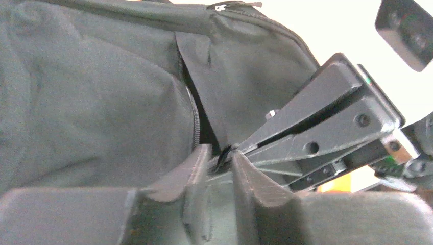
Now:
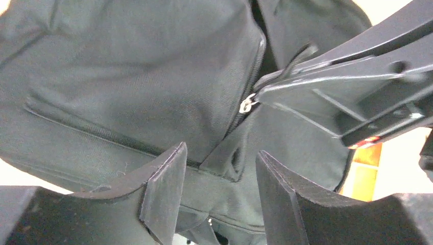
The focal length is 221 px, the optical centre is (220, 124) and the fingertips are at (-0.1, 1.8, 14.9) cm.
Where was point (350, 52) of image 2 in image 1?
[271, 133]
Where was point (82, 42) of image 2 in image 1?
[24, 145]
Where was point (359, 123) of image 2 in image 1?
[299, 177]
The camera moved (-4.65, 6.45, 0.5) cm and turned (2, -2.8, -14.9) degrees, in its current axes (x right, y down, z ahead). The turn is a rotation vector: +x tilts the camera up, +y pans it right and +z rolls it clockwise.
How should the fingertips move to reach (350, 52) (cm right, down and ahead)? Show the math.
In image 1: (271, 133)
Lens distortion: small
Corrected for the turn = (271, 133) rotated by (-2, 2.8, 14.9) degrees = (277, 155)
Shift in y = 155 - 52 = 103 px
Pixels from centre = 155 - 124 = 31 px
Depth = (focal length * move down - pixels from centre * move ahead) / shift = (221 * 6.45 - 31 * 0.5) / 103 = (1425.45 - 15.5) / 103 = 1409.95 / 103 = 13.7 cm
Right of the camera = (x - centre x) * depth / focal length = (350 - 220) * 13.7 / 221 = 8.1 cm
Down from the camera = (y - centre y) * depth / focal length = (52 - 124) * 13.7 / 221 = -4.5 cm
From the fingertips = (right, down, depth) - fingertips = (8.1, -4.5, 13.7) - (-0.1, 1.8, 14.9) = (8.2, -6.3, -1.2) cm
Between the fingers? no
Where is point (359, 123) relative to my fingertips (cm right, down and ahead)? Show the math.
In image 1: (299, 177)
Lens distortion: small
Corrected for the turn = (299, 177) rotated by (-2, 2.8, 14.9) degrees = (294, 207)
Shift in y = 207 - 123 = 84 px
Pixels from centre = 207 - 124 = 83 px
Depth = (focal length * move down - pixels from centre * move ahead) / shift = (221 * 6.45 - 83 * 0.5) / 84 = (1425.45 - 41.5) / 84 = 1383.95 / 84 = 16.5 cm
Right of the camera = (x - centre x) * depth / focal length = (359 - 220) * 16.5 / 221 = 10.4 cm
Down from the camera = (y - centre y) * depth / focal length = (123 - 124) * 16.5 / 221 = -0.1 cm
From the fingertips = (right, down, depth) - fingertips = (10.4, -0.1, 16.5) - (-0.1, 1.8, 14.9) = (10.5, -1.9, 1.6) cm
Between the fingers? no
